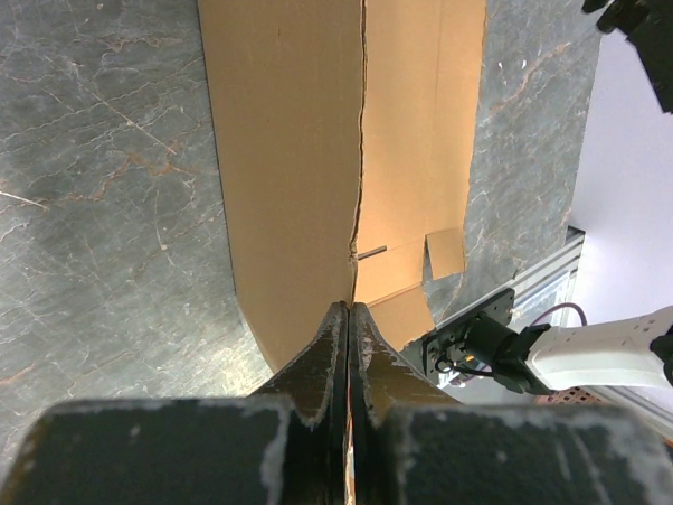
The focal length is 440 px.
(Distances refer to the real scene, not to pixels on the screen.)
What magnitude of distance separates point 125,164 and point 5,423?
0.206 metres

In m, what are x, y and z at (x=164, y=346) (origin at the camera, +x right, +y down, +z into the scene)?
(-0.144, 0.079, 0.370)

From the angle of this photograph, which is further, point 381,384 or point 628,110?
point 628,110

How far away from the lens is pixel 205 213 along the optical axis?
350mm

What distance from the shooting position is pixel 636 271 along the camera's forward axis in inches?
29.13

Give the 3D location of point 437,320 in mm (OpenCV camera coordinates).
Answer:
(141, 95, 604)

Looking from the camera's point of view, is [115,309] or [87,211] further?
[115,309]

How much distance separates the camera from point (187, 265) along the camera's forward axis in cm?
35.7

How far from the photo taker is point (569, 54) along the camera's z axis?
569mm

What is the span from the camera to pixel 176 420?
34 millimetres

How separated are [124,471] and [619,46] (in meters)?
0.796

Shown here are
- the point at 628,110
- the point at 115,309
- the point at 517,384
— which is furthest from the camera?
the point at 628,110

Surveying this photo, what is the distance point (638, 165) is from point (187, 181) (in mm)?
686

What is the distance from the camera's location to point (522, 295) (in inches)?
28.61

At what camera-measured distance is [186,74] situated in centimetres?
30.6

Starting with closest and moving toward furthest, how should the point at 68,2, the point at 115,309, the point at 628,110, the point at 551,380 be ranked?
1. the point at 68,2
2. the point at 115,309
3. the point at 551,380
4. the point at 628,110

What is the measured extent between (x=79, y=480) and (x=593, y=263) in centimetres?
92.0

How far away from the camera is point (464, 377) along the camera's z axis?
2.288ft

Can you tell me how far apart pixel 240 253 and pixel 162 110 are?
0.114 m

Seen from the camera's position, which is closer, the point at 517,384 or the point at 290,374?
the point at 290,374

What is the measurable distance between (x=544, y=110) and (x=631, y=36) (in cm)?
40.5

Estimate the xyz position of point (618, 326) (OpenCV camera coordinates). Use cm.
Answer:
(27.7, 7.2, 41.5)

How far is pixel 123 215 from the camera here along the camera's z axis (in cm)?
31.4
